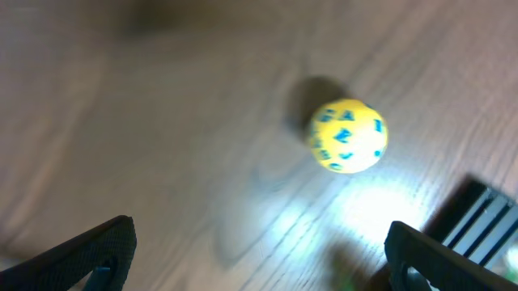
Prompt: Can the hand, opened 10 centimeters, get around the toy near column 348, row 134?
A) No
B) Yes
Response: B

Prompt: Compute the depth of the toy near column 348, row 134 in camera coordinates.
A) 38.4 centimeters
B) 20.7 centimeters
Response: B

